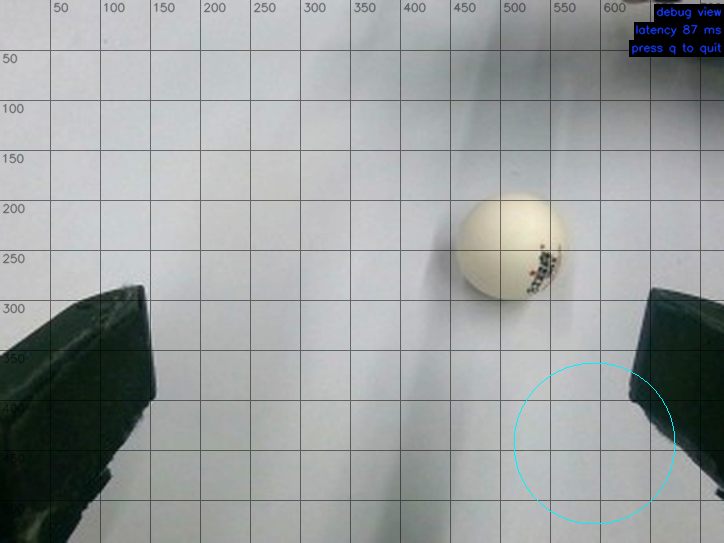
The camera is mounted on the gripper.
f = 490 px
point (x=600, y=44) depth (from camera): 0.286 m
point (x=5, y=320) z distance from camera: 0.200 m
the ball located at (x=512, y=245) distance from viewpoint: 0.170 m
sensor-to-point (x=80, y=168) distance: 0.245 m
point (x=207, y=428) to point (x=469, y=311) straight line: 0.110 m
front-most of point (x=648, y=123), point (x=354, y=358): Point (x=354, y=358)
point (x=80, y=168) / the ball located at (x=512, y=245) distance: 0.213 m
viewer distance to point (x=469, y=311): 0.199 m
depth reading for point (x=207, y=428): 0.176 m
